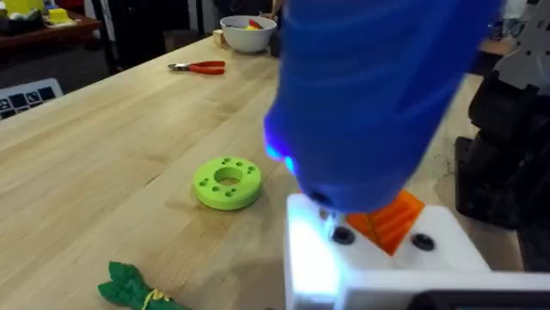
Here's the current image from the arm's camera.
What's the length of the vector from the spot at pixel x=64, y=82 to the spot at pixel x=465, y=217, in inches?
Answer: 124.8
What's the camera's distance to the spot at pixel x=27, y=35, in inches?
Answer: 47.9
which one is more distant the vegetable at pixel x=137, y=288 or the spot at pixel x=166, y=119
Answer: spot at pixel x=166, y=119
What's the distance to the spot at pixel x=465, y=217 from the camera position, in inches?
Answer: 15.8
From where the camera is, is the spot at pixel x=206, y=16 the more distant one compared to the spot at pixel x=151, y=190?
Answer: Yep
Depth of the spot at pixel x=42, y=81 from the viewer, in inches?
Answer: 52.2
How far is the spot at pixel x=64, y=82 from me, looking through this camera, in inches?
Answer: 106.7
